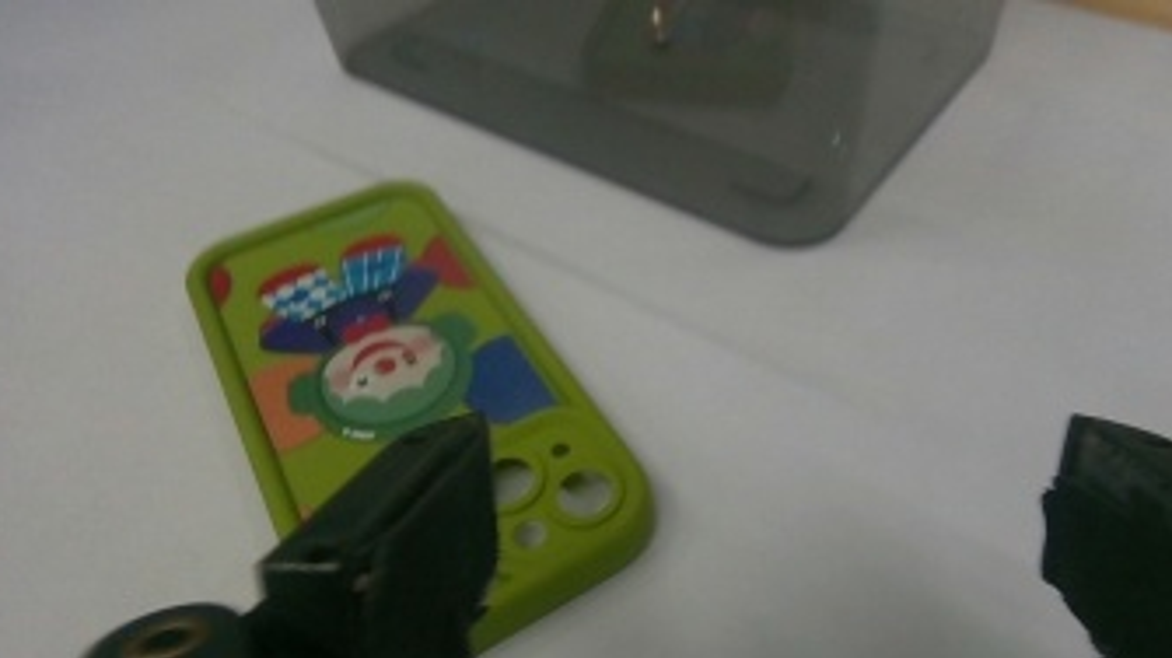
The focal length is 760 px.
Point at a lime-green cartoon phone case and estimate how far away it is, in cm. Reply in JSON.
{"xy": [369, 330], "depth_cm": 20.2}
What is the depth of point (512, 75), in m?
0.246
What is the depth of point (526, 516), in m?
0.167
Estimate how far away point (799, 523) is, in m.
0.178
